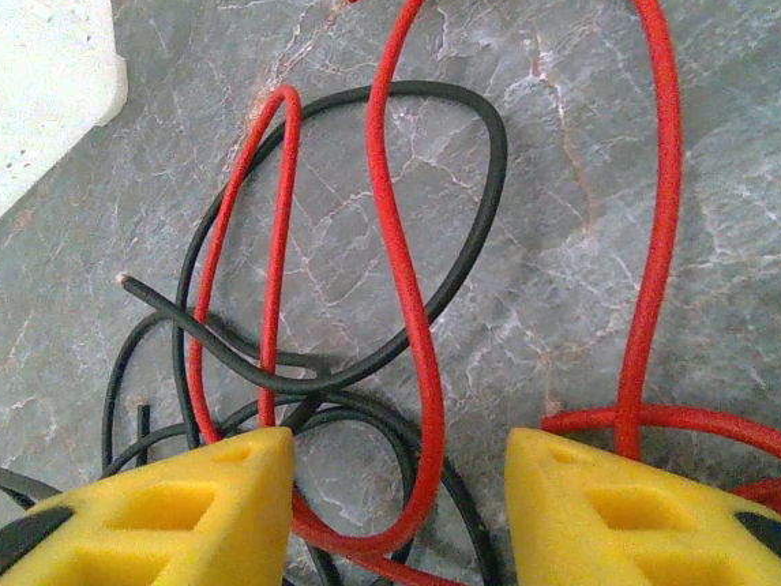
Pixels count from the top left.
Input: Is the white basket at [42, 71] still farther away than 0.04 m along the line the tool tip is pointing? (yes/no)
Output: Yes.
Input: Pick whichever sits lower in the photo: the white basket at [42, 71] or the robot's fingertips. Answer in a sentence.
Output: In the photo, the robot's fingertips appear lower than the white basket at [42, 71].
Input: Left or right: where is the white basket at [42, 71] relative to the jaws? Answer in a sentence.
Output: From the hand's current position, the white basket at [42, 71] is to the left.
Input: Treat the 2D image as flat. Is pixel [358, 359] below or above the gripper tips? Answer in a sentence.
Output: In the 2D image, pixel [358, 359] is above the gripper tips.
